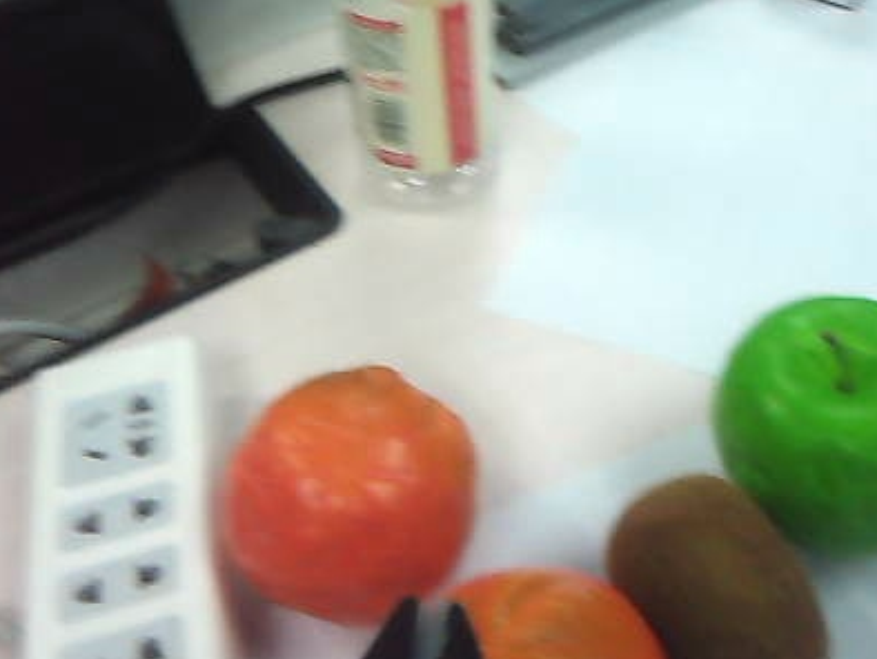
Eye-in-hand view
Input: Nearer to the end effector: the power strip or the kiwi at (700, 557)?
Output: kiwi
